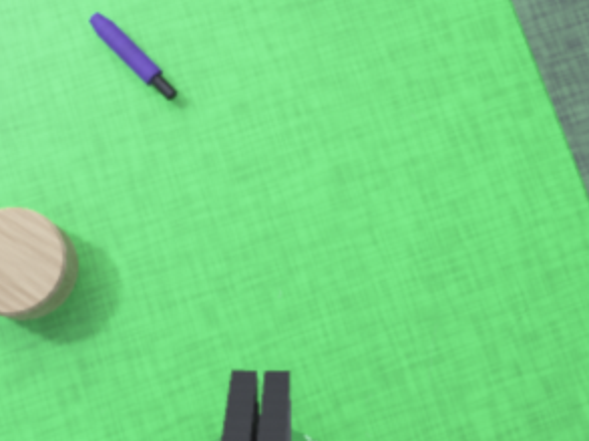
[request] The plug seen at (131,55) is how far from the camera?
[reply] It's roughly 376 millimeters from the lens.
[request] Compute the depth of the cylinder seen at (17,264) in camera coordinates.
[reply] Somewhere near 348 millimeters.
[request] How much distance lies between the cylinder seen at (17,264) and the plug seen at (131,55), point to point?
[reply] Around 95 millimeters.
